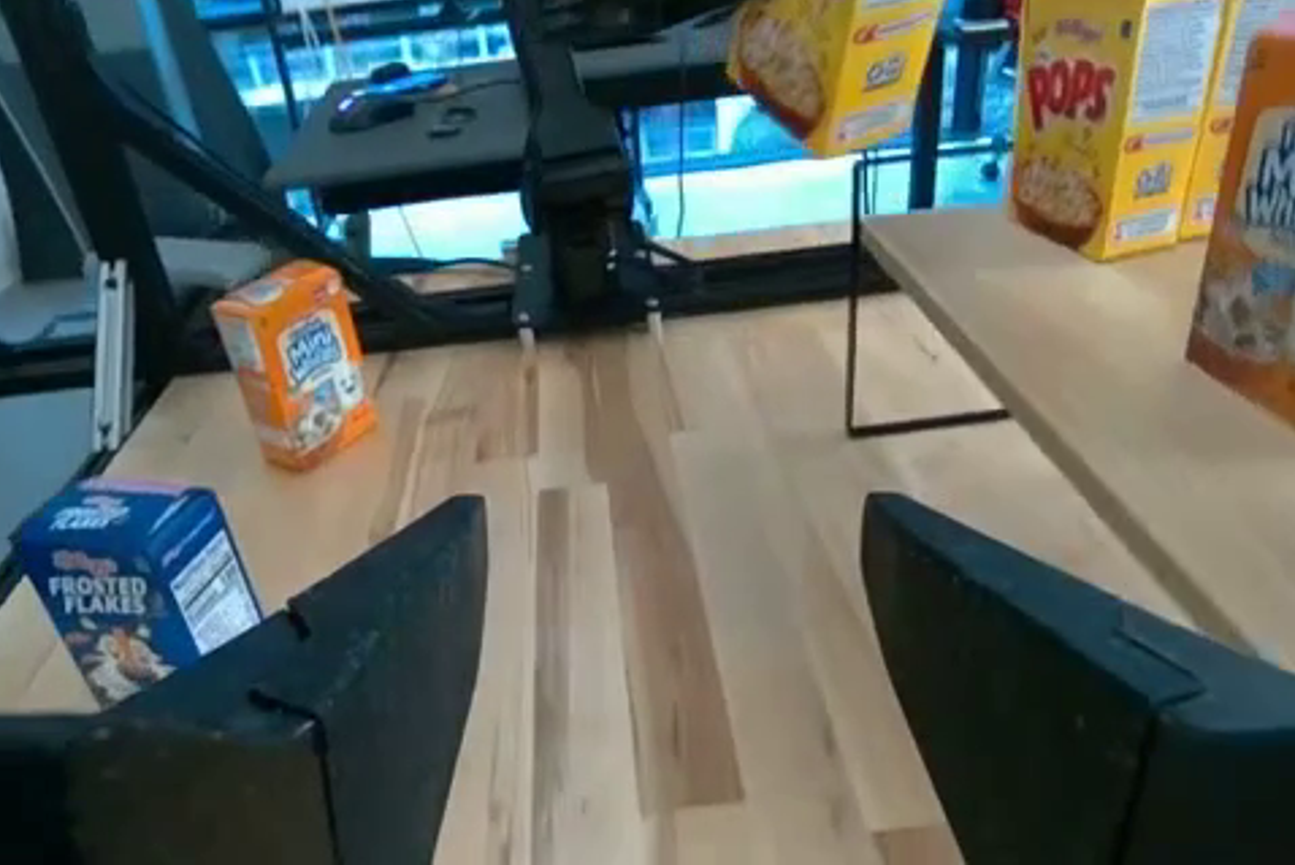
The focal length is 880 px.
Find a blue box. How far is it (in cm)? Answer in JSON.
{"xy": [125, 549], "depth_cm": 34.8}
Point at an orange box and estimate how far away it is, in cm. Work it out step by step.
Location: (288, 326)
Opposite edges: (267, 274), (334, 452)
Span in the image = √((334 - 267)² + (452 - 274)²) = 190 px
True span ≈ 13.1 cm
Distance = focal length · true span / span in the image = 880 · 13.1 / 190 = 60.7 cm
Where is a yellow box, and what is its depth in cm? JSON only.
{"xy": [835, 33], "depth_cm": 32.0}
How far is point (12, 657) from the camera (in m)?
0.472
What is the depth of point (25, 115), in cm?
122.6
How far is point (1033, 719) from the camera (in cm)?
7.0
